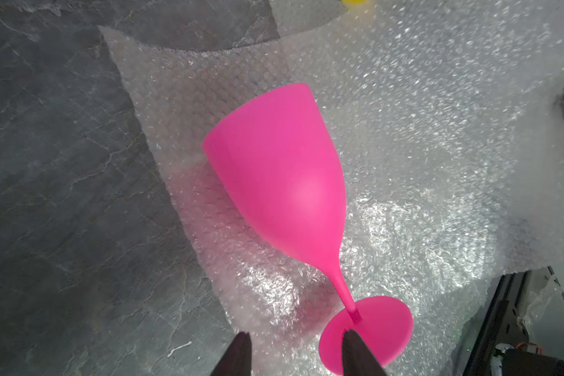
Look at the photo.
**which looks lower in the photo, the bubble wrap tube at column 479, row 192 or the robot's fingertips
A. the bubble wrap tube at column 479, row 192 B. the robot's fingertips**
B

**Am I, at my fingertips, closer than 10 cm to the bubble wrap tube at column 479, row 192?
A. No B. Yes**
A

